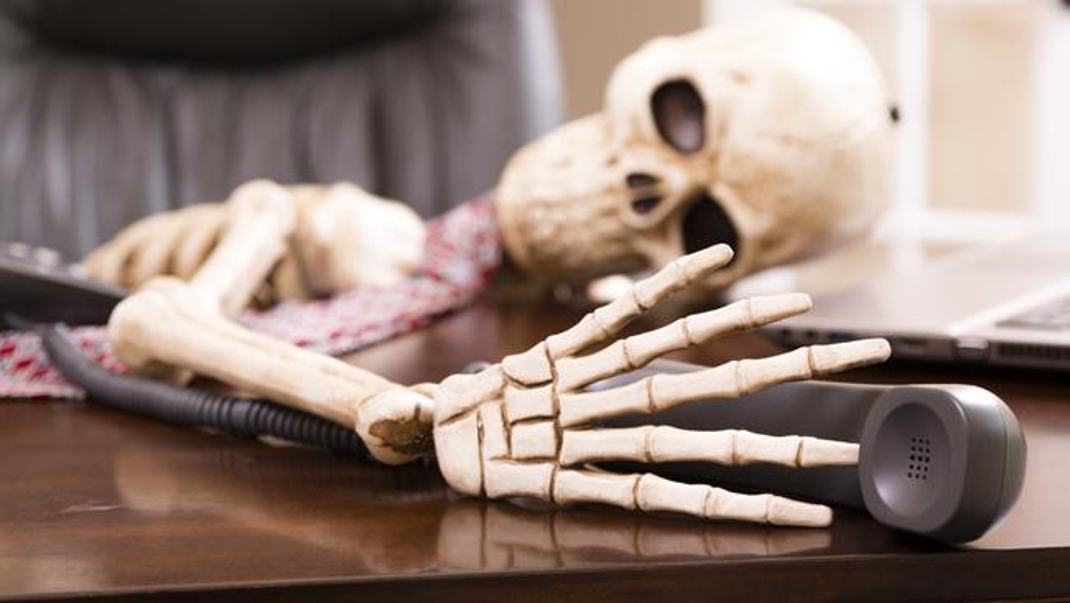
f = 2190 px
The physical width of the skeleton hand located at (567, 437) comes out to 3in.
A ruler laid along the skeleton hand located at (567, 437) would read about 6in.
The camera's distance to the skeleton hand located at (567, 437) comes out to 30in.
